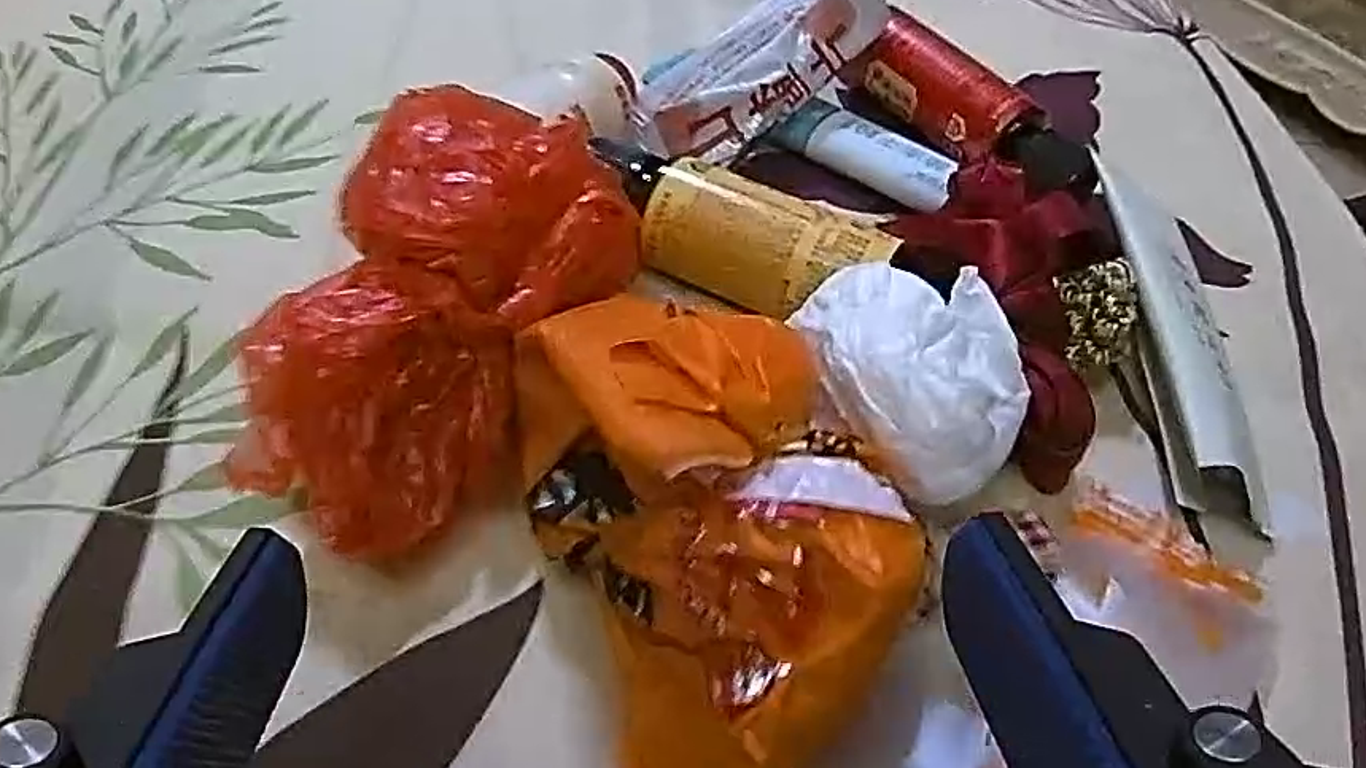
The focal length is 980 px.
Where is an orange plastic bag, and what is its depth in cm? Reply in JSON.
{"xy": [481, 213], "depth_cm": 15.3}
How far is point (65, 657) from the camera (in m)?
0.14
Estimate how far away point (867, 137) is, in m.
0.22
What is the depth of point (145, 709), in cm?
7.6
